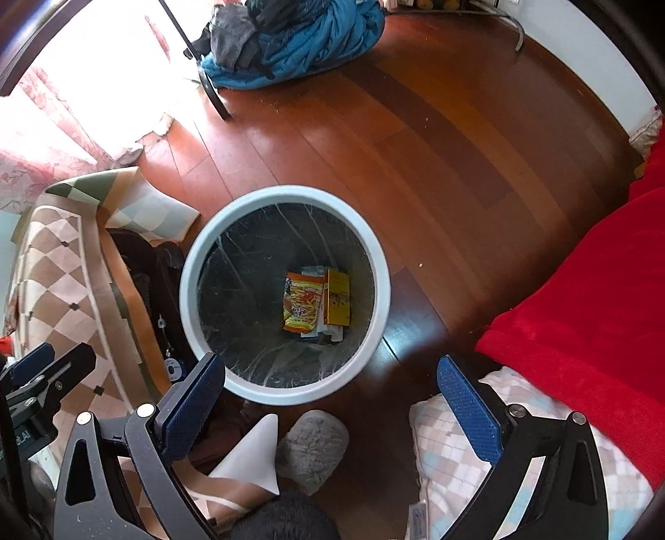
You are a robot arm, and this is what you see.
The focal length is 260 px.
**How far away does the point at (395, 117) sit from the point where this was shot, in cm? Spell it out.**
Fifty-seven centimetres

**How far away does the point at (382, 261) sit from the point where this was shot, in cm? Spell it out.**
Twenty-five centimetres

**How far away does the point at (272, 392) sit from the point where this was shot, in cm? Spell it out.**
Twenty-six centimetres

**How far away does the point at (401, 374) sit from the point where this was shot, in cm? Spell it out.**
Forty-nine centimetres

